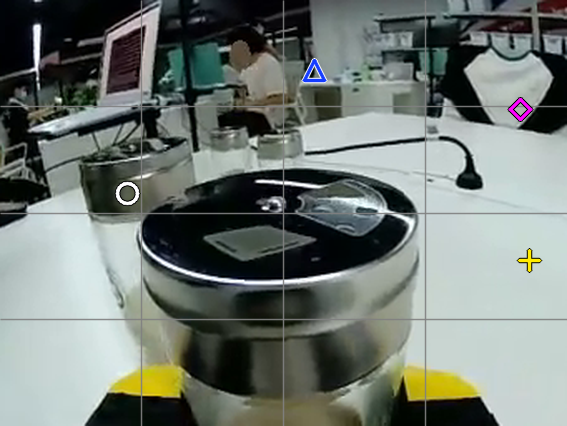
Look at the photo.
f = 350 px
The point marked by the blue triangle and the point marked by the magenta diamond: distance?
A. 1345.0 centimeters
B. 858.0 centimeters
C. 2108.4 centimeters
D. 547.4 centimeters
D
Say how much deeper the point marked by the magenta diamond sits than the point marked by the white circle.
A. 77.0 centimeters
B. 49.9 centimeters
A
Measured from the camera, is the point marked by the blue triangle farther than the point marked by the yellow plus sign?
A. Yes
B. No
A
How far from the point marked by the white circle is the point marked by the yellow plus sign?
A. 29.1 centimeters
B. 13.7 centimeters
A
